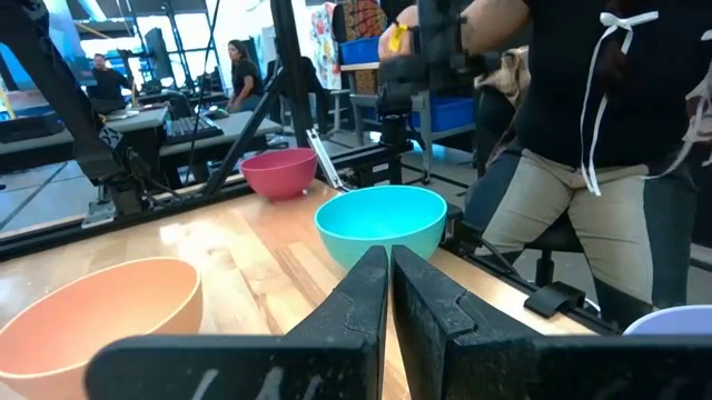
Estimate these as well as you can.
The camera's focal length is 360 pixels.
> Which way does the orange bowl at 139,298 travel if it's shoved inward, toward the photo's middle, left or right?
right
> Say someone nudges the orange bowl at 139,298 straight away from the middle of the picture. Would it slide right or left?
left
